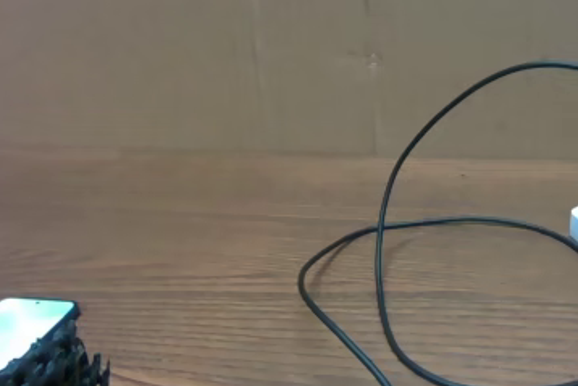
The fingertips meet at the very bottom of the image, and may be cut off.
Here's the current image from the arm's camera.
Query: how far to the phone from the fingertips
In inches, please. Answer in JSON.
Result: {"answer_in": 16.2}
